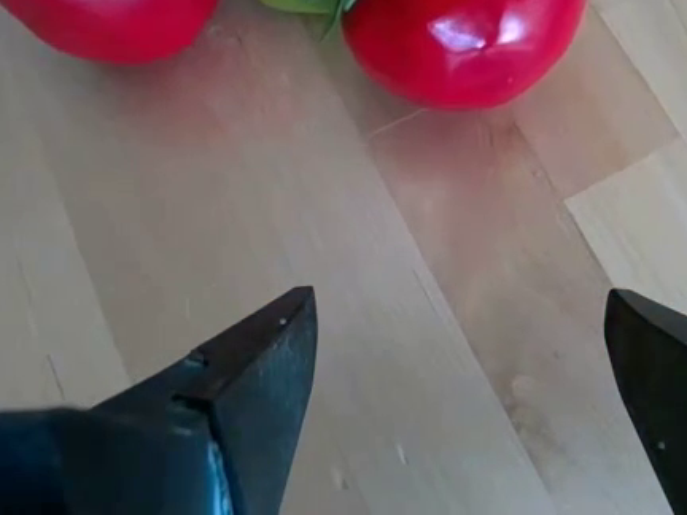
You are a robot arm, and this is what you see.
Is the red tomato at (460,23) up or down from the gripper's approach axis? Up.
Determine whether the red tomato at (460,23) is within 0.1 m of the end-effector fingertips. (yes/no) Yes.
